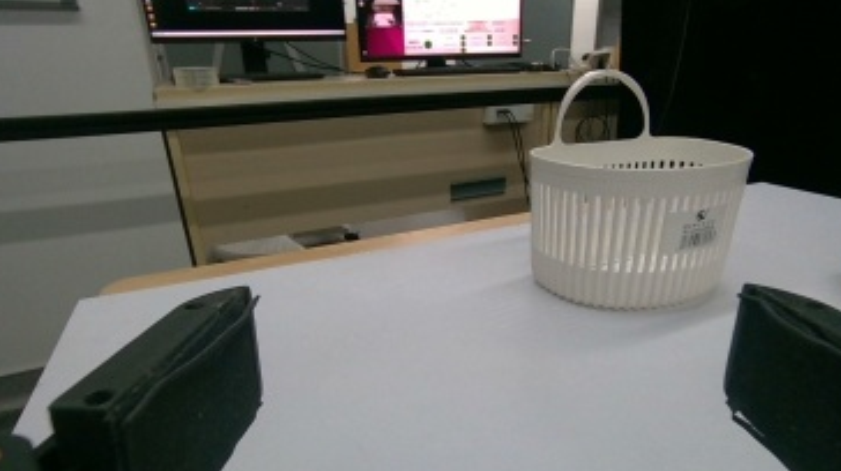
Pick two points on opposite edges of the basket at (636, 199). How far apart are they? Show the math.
Real span: about 14.3 cm
Edge pixels: (532, 170), (733, 222)
Span in the image = sqrt((733 - 532)^2 + (222 - 170)^2) = 208 px
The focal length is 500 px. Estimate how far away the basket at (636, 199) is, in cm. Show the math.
Depth = focal length * real span / span in the image = 500 * 14.3 / 208 = 34.4 cm
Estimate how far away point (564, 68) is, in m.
1.789
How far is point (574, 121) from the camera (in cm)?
174.6
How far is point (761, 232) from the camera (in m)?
0.502
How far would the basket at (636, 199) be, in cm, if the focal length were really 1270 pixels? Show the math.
Depth = focal length * real span / span in the image = 1270 * 14.3 / 208 = 87.3 cm
